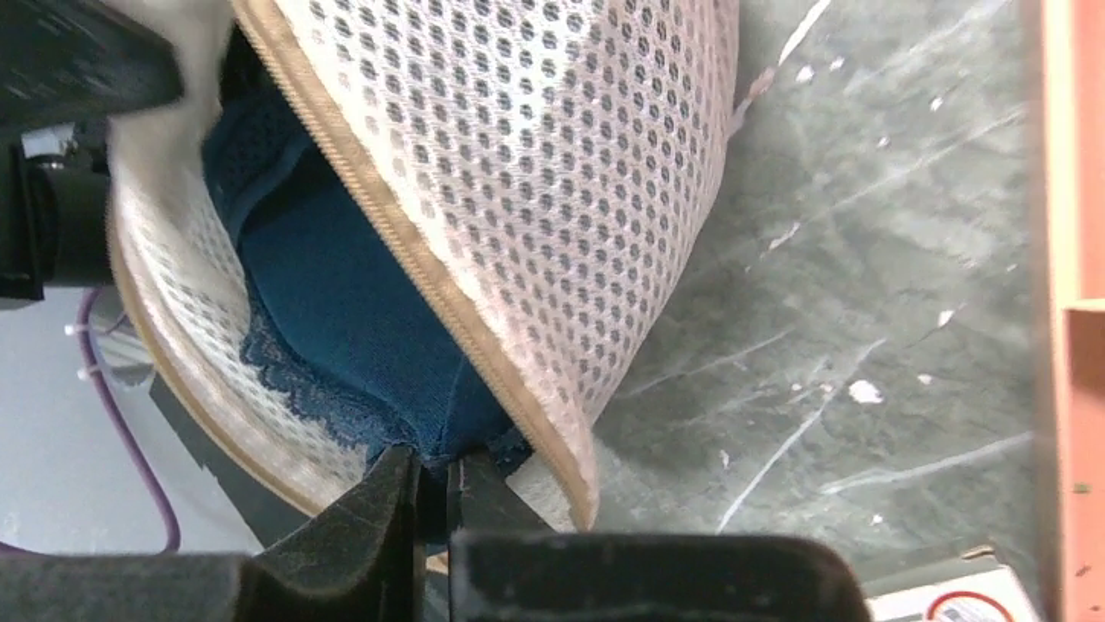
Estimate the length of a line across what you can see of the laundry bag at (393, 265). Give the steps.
True span ≈ 13.9 cm
Endpoints: (113, 265), (683, 265)
Apparent span = 683 − 113 = 570 px
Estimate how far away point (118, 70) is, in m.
0.14
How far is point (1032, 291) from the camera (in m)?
0.17
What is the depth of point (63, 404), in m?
0.47
